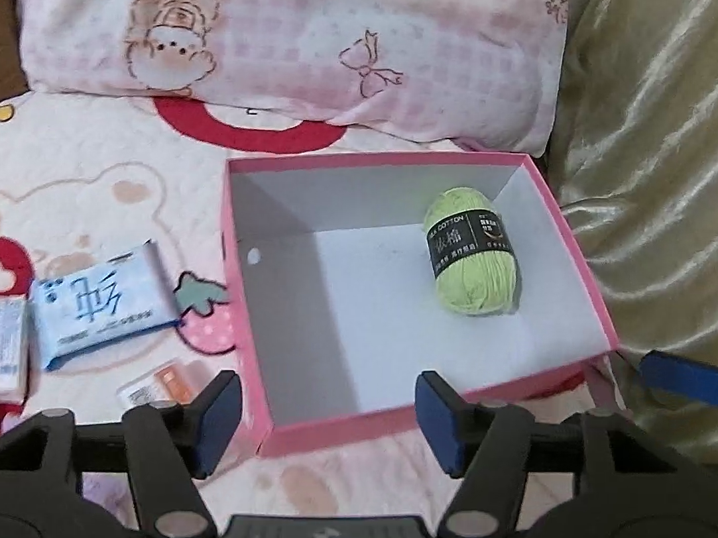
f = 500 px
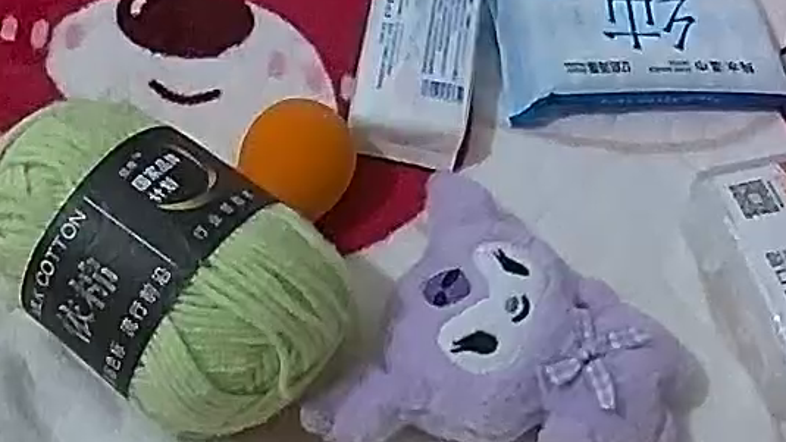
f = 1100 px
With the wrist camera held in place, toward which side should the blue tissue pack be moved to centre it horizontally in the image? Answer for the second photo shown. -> left
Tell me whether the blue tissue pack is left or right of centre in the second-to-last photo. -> left
